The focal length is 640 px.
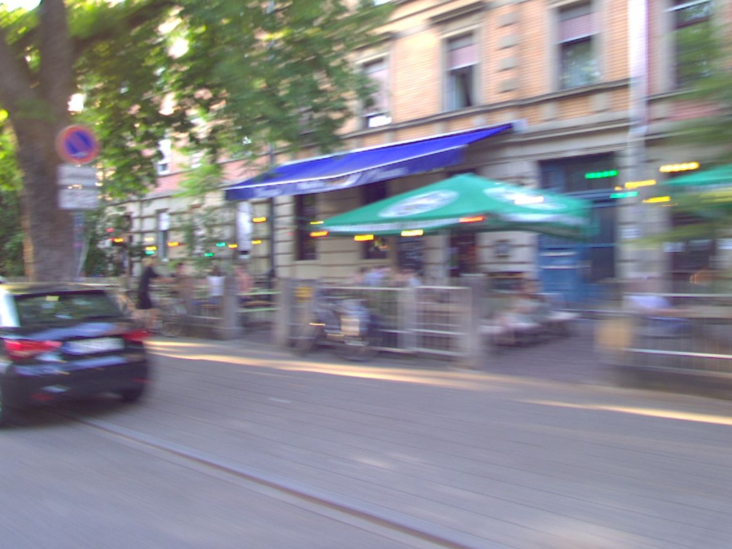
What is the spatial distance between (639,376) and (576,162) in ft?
29.7

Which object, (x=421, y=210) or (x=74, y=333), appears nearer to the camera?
(x=74, y=333)

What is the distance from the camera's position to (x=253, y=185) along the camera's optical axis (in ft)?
65.2

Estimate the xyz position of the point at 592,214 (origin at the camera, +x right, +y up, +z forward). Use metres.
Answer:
(4.11, 1.06, 11.57)

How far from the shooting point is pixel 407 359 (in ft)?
31.5

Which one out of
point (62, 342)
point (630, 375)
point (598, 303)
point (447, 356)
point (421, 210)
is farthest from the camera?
point (598, 303)

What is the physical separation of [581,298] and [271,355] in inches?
317

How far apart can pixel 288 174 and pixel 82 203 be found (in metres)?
10.3

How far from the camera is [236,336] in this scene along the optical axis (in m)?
12.5

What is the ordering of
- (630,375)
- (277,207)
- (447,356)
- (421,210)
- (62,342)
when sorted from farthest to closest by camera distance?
1. (277,207)
2. (421,210)
3. (447,356)
4. (630,375)
5. (62,342)

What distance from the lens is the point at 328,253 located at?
67.4 feet

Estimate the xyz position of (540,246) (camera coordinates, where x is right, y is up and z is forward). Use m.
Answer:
(4.33, 0.69, 15.83)

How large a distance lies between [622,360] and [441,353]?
2484 millimetres

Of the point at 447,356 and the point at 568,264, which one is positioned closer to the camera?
the point at 447,356

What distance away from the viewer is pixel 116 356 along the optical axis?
692 cm

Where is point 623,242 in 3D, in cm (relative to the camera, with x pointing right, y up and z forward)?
(583, 71, 1444)

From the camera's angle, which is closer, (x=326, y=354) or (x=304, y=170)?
(x=326, y=354)

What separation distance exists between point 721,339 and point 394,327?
4606 mm

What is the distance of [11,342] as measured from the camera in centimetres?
639

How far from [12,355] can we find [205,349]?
17.7 feet

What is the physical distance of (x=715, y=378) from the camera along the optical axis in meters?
6.68

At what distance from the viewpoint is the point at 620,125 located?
46.1ft

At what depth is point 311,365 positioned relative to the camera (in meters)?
9.64
